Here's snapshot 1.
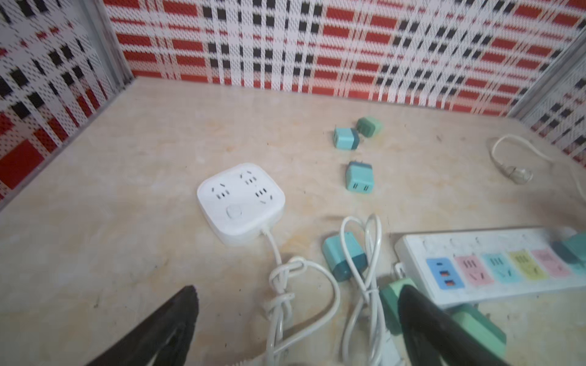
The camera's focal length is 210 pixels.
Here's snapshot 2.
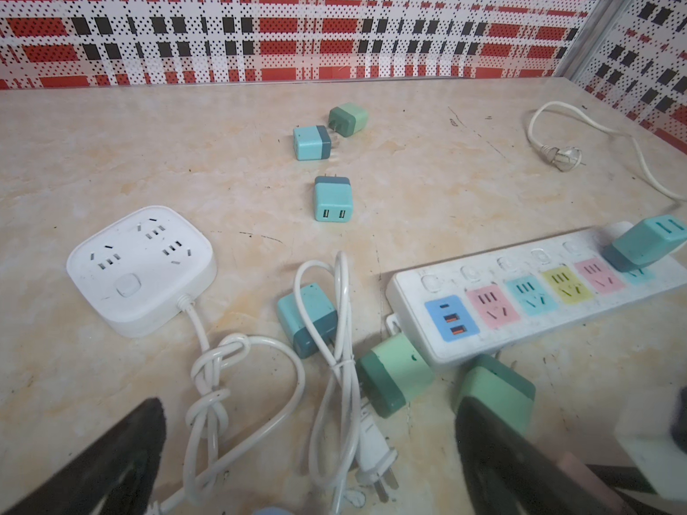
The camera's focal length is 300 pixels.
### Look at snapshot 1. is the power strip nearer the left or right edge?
right

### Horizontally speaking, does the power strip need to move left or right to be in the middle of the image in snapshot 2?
left

